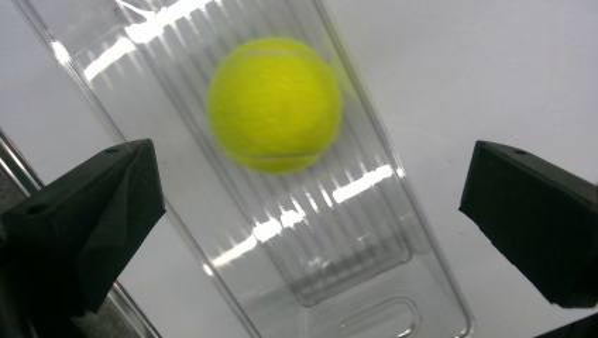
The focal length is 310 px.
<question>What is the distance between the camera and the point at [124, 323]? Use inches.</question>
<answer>9.0 in</answer>
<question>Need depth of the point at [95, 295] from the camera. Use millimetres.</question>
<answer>63 mm</answer>
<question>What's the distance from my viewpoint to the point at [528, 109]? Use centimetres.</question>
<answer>19.6 cm</answer>
